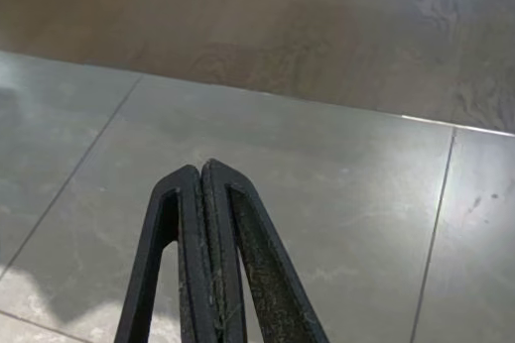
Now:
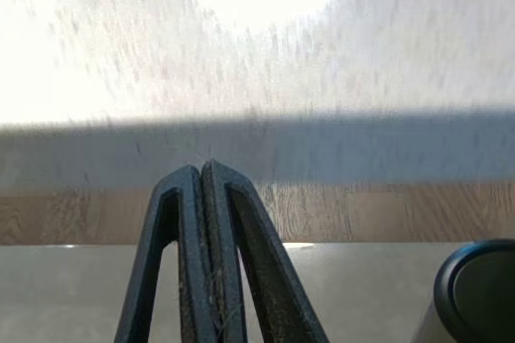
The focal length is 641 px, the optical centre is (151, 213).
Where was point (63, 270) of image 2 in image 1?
[265, 115]
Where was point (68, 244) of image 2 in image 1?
[275, 93]
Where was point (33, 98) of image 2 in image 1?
out of view
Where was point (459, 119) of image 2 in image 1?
out of view
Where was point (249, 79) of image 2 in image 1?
out of view
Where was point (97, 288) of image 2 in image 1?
[300, 139]
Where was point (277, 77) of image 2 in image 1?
out of view
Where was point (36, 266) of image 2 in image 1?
[237, 107]
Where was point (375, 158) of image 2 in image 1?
out of view
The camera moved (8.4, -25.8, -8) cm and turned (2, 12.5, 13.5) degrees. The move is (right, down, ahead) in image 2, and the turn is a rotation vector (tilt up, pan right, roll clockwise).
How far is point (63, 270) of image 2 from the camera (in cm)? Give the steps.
In image 1: (265, 115)
Lens distortion: small
Corrected for the turn = (265, 115) rotated by (-2, -12.5, -13.5) degrees = (102, 131)
Disparity in y = 131 - 270 = -139 px
Pixels from centre = 131 - 213 = -82 px
Depth = (focal length * move down - pixels from centre * move ahead) / disparity = (641 * (-25.8) - (-82) * (-8)) / (-139) = (-16537.8 - 656) / (-139) = -17193.8 / (-139) = 123.7 cm
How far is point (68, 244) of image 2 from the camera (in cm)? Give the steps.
In image 1: (275, 93)
Lens distortion: small
Corrected for the turn = (275, 93) rotated by (-2, -12.5, -13.5) degrees = (106, 109)
Disparity in y = 109 - 244 = -135 px
Pixels from centre = 109 - 213 = -104 px
Depth = (focal length * move down - pixels from centre * move ahead) / disparity = (641 * (-25.8) - (-104) * (-8)) / (-135) = (-16537.8 - 832) / (-135) = -17369.8 / (-135) = 128.7 cm
